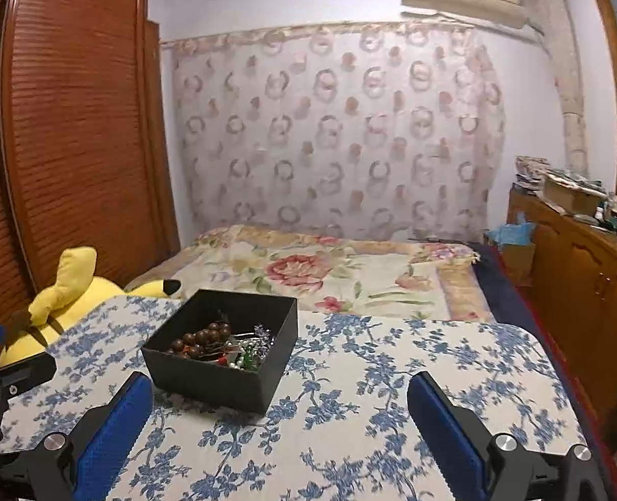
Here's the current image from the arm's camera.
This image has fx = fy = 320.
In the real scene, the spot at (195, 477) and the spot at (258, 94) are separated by 221 cm, point to point.
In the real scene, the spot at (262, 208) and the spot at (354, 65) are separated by 122 cm, point to point.
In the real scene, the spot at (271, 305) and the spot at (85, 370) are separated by 26 cm, point to point.
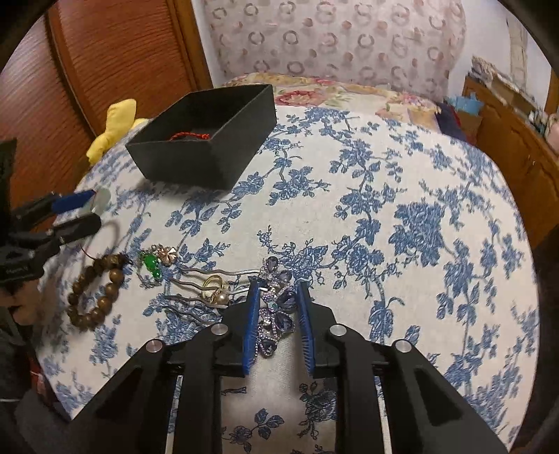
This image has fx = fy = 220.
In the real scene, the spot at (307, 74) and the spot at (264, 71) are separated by 42 cm, point to point.
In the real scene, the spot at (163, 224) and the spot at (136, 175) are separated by 12 cm, point to point.
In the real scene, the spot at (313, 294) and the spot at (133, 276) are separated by 15 cm, point to point.
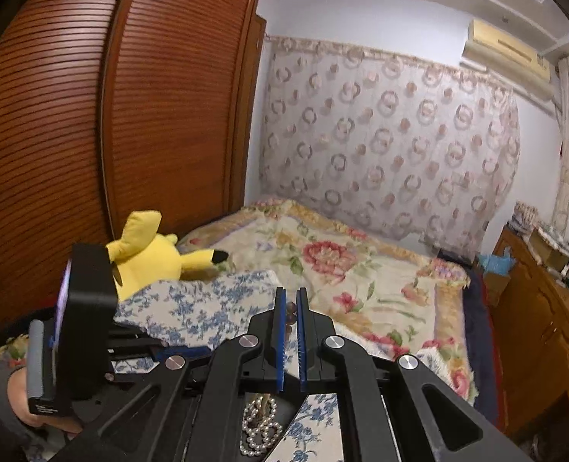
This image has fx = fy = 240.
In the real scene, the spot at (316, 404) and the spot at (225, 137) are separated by 122 cm, point to point.
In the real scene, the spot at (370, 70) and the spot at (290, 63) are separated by 72 cm, point to point.
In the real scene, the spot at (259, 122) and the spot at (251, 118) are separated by 14 cm, point to point.
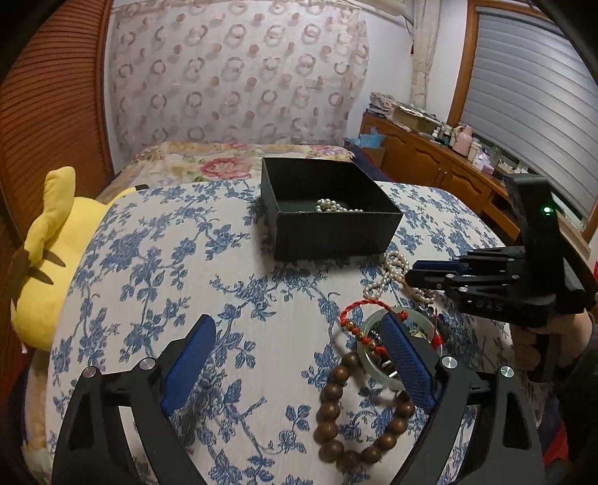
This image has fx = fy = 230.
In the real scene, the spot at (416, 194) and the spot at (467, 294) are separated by 32 cm, point to point.
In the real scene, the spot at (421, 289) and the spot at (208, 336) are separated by 20 cm, point to point.
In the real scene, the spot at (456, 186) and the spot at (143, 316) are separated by 162 cm, point to point.
